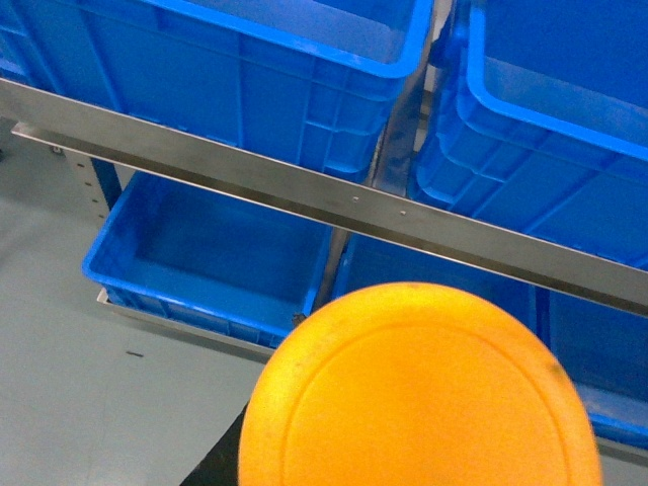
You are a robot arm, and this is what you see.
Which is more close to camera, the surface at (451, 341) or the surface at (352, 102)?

It's the surface at (451, 341).

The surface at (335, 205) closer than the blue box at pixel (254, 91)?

no

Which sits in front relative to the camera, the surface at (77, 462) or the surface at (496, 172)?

The surface at (496, 172) is nearer.

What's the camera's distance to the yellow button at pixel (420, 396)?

9.0 centimeters from the camera.

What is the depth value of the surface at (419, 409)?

The depth is 8.9 centimeters.

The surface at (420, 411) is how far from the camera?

Approximately 8.9 centimeters.

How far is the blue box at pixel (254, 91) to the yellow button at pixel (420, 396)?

Approximately 32.7 centimeters.

